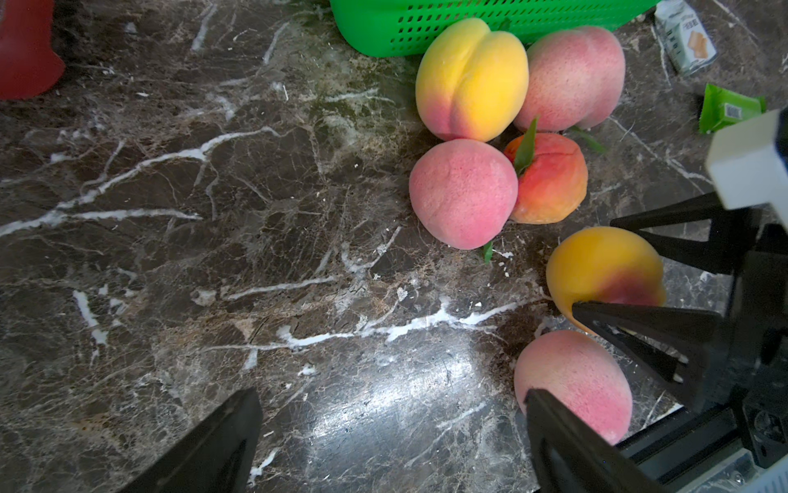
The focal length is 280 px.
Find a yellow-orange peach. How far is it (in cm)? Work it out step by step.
Pixel: (472, 79)
Opposite edges: (421, 60), (520, 107)
Span in pixels = √((520 - 421)² + (107 - 60)²) = 110 px
Real span ≈ 7.9 cm
Distance = focal length × real span / span in pixels = 280 × 7.9 / 110 = 20.1 cm
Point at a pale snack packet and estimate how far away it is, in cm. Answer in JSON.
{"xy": [685, 40], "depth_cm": 30.9}
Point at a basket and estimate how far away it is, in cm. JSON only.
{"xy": [387, 28], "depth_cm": 20.5}
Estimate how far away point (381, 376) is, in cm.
22.6
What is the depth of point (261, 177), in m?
0.22
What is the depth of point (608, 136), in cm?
29.6
